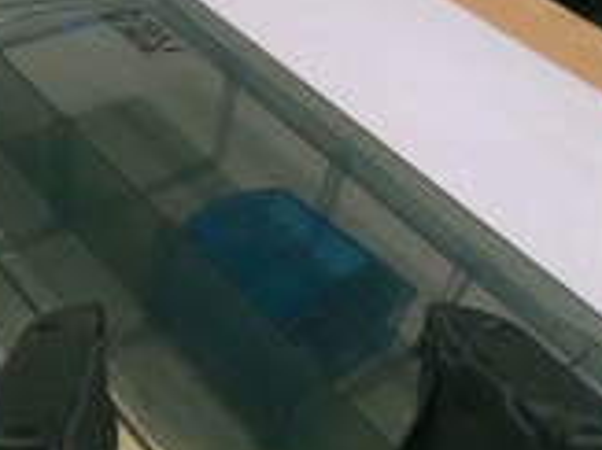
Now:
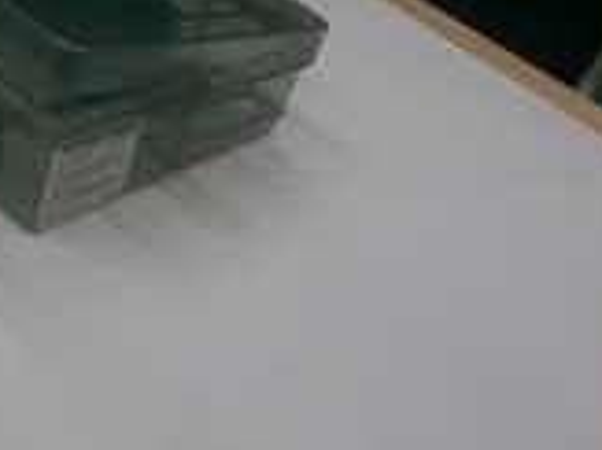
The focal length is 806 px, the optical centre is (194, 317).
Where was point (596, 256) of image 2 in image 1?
out of view
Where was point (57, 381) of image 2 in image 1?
out of view
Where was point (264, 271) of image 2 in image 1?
out of view
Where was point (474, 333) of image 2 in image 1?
out of view
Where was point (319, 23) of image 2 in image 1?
out of view
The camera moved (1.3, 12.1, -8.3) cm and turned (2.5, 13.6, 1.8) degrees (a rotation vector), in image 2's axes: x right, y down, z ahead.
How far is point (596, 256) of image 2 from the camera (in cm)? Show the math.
In image 1: out of view, so can't triangulate
Depth ≈ 32.3 cm
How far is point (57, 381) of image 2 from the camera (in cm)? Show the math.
In image 1: out of view, so can't triangulate
Depth ≈ 19.9 cm
